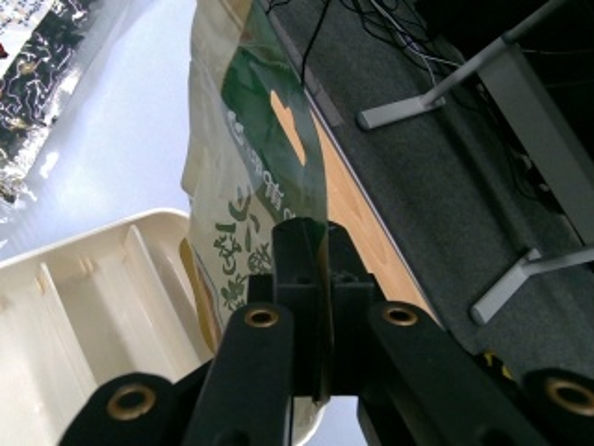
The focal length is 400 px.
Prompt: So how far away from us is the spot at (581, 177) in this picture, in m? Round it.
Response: From the viewpoint of this photo, the spot at (581, 177) is 1.38 meters away.

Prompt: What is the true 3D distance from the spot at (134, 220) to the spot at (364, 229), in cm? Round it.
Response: A straight line from the spot at (134, 220) to the spot at (364, 229) would be 24 centimeters long.

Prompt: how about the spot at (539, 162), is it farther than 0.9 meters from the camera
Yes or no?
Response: Yes.

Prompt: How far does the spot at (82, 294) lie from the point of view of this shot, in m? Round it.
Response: From where the picture was taken, the spot at (82, 294) is about 0.24 meters away.

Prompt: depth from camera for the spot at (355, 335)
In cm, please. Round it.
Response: Seen from the camera, the spot at (355, 335) lies at a depth of 8 centimeters.

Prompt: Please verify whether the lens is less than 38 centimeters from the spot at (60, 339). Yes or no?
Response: Yes.

